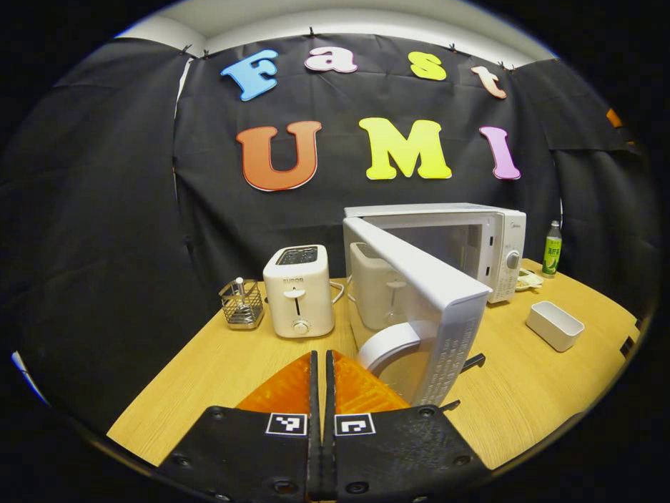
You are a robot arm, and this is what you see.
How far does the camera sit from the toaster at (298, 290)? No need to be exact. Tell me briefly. The camera is separated from the toaster at (298, 290) by 39 cm.
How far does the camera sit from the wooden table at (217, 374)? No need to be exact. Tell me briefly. The camera is separated from the wooden table at (217, 374) by 31 cm.
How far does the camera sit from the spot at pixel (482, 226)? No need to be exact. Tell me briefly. The camera is separated from the spot at pixel (482, 226) by 42 cm.
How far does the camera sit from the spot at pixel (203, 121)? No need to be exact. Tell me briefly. The camera is separated from the spot at pixel (203, 121) by 65 cm.
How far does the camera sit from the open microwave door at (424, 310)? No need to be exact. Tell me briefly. The camera is separated from the open microwave door at (424, 310) by 12 cm.
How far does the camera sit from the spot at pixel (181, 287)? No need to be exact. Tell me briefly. The camera is separated from the spot at pixel (181, 287) by 69 cm.
